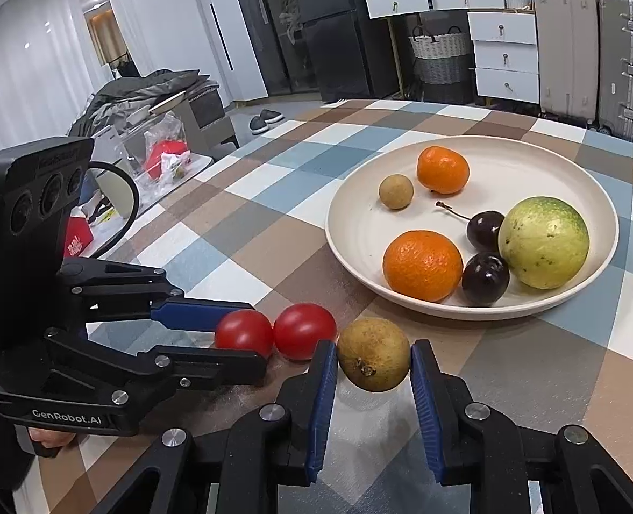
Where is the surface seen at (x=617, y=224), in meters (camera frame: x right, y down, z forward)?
(0.164, -0.021, 0.126)

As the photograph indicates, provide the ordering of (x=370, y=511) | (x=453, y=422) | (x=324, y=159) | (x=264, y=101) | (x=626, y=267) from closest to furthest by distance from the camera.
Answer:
1. (x=453, y=422)
2. (x=370, y=511)
3. (x=626, y=267)
4. (x=324, y=159)
5. (x=264, y=101)

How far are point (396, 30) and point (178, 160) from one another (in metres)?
1.596

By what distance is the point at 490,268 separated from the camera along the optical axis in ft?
0.448

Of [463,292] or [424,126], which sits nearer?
[463,292]

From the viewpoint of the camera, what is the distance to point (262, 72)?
2.545m

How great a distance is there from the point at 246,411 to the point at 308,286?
85 mm

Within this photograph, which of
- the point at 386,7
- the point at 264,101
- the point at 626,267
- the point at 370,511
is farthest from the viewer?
the point at 264,101

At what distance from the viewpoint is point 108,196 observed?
24.97 inches

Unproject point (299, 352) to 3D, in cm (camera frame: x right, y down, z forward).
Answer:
(-0.9, 4.6, 15.7)

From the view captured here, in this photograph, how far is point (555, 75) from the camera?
1.014m

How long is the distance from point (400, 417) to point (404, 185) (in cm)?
15.5

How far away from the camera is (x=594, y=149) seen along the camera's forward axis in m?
0.232

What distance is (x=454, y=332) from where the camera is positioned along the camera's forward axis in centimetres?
14.8

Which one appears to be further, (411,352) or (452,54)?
(452,54)

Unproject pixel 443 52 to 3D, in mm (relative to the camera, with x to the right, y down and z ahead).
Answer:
(605, -1074, 1377)

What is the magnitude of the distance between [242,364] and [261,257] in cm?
10.7

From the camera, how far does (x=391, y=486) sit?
104mm

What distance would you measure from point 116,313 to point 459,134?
1.142 feet

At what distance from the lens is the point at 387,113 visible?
1.369ft

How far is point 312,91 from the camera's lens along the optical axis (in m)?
2.329

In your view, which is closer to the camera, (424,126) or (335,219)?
(335,219)

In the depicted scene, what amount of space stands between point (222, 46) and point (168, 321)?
335.2 cm
